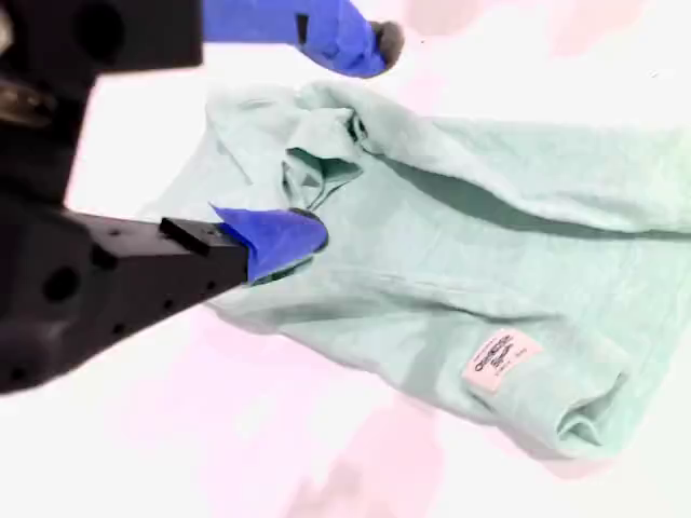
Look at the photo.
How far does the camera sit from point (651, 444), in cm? 12.5 centimeters
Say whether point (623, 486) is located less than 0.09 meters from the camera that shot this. no
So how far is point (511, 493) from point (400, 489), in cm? 4.3 centimeters
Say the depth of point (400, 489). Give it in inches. 6.5 inches
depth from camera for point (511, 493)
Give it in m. 0.144 meters
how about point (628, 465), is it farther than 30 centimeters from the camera no
